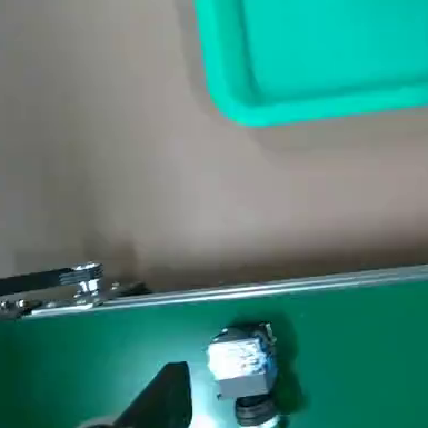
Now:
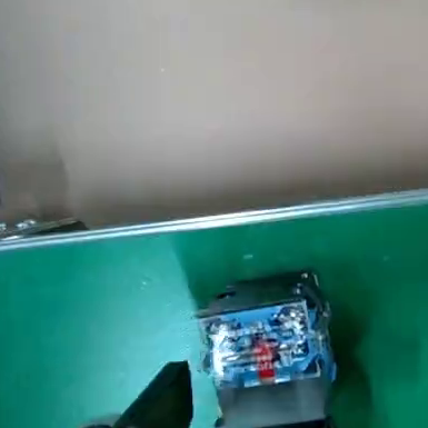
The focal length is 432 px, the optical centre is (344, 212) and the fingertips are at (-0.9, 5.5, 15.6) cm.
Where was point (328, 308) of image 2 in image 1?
[274, 341]
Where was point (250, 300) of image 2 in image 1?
[234, 338]
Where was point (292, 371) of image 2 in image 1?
[251, 371]
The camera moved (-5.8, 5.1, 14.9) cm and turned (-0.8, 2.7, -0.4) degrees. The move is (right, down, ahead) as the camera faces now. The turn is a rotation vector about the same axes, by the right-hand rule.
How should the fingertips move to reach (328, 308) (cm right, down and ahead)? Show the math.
In image 1: (274, 341)
Lens distortion: small
Corrected for the turn = (274, 341) rotated by (0.8, -2.7, 0.4) degrees = (252, 335)
Parallax in x = 252 - 328 = -76 px
Pixels from centre = 252 - 344 = -92 px
Depth = (focal length * move right - pixels from centre * move ahead) / parallax = (432 * (-5.8) - (-92) * 14.9) / (-76) = (-2505.6 - (-1370.8)) / (-76) = -1134.8 / (-76) = 14.9 cm
Right of the camera = (x - centre x) * depth / focal length = (328 - 344) * 14.9 / 432 = -0.6 cm
Down from the camera = (y - centre y) * depth / focal length = (308 - 212) * 14.9 / 432 = 3.3 cm
Offset = (right, down, depth) - fingertips = (-0.6, 3.3, 14.9) - (-0.9, 5.5, 15.6) = (0.3, -2.2, -0.7) cm
Is that point where the fingertips would close? no
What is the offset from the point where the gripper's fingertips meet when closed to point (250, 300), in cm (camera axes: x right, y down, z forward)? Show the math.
In image 1: (234, 338)
Lens distortion: small
Corrected for the turn = (234, 338) rotated by (0.8, -2.7, 0.4) degrees = (212, 332)
Parallax in x = 212 - 250 = -38 px
Pixels from centre = 212 - 344 = -132 px
Depth = (focal length * move right - pixels from centre * move ahead) / parallax = (432 * (-5.8) - (-132) * 14.9) / (-38) = (-2505.6 - (-1966.8)) / (-38) = -538.8 / (-38) = 14.2 cm
Right of the camera = (x - centre x) * depth / focal length = (250 - 344) * 14.2 / 432 = -3.1 cm
Down from the camera = (y - centre y) * depth / focal length = (300 - 212) * 14.2 / 432 = 2.9 cm
Offset = (right, down, depth) - fingertips = (-3.1, 2.9, 14.2) - (-0.9, 5.5, 15.6) = (-2.2, -2.6, -1.4) cm
Is that point where the fingertips would close? no
